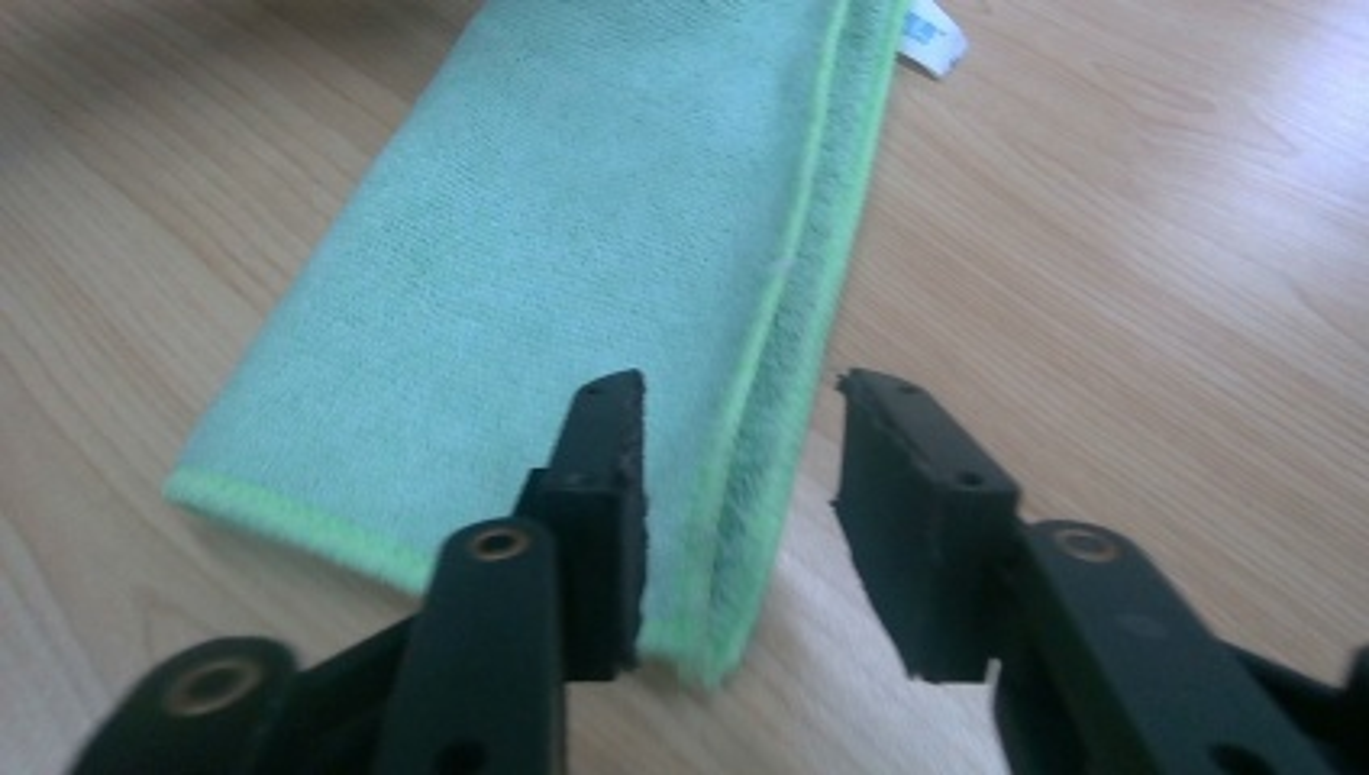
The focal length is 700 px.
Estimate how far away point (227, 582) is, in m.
0.146
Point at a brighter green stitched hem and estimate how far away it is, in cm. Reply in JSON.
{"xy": [224, 498], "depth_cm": 15.2}
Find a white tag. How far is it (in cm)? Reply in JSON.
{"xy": [934, 43], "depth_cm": 22.3}
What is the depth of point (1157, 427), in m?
0.162
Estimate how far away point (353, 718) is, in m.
0.060
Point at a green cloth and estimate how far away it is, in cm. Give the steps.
Position in the image: (595, 224)
Opposite edges: (349, 202), (821, 347)
Span in pixels = √((821 − 349)² + (347 − 202)²) = 494 px
Physical span ≈ 13.4 cm
Distance = focal length × physical span / span in pixels = 700 × 13.4 / 494 = 19.0 cm
